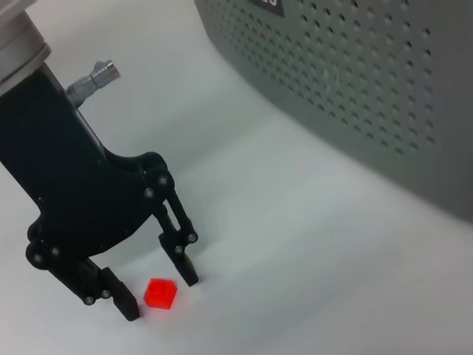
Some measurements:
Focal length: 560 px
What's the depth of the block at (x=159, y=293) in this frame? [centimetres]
Roughly 33.9 centimetres

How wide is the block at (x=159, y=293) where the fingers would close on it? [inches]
Roughly 0.7 inches

